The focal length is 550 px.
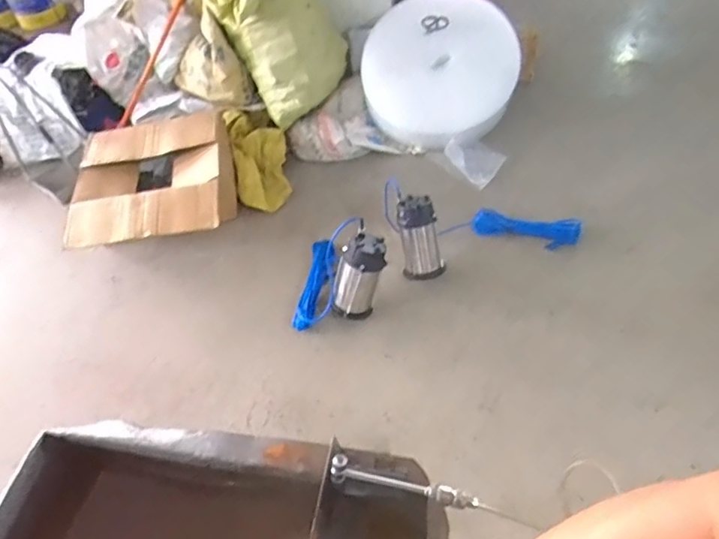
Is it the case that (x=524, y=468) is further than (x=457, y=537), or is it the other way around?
(x=524, y=468)

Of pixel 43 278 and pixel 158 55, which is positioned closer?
pixel 43 278

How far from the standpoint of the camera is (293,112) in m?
2.08

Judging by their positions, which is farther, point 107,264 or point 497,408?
point 107,264

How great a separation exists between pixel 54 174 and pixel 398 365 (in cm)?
159.8

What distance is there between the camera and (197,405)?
1623 millimetres

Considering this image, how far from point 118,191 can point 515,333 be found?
4.581 feet

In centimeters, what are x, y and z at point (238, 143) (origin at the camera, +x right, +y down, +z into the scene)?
(-46.3, -48.0, 208.6)

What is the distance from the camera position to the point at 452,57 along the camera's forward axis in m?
2.06

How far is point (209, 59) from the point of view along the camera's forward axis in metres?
2.04

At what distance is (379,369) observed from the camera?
1.59 m

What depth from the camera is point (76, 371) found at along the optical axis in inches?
65.99

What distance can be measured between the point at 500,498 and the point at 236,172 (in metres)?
1.40

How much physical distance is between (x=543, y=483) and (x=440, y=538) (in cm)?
92.0

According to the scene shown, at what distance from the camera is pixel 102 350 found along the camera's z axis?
1.73 metres

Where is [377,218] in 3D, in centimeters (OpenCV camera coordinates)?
(6.2, -18.0, 191.7)

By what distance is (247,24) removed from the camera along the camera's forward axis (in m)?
1.96

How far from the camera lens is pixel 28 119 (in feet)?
7.05

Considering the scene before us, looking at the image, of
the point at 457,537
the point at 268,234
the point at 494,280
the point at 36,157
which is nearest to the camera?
the point at 457,537

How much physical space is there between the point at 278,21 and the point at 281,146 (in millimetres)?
438

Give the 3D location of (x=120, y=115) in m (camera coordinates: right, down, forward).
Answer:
(-1.017, -0.656, 2.323)

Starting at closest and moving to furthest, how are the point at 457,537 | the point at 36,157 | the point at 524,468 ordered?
the point at 457,537, the point at 524,468, the point at 36,157

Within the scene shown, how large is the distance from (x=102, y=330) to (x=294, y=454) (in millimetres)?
1301
